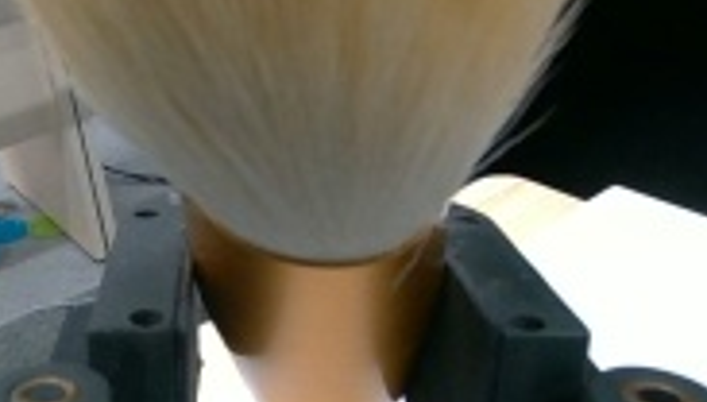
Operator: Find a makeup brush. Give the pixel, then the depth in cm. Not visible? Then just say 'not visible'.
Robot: (303, 90), 6 cm
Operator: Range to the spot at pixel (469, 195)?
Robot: 62 cm, roughly.
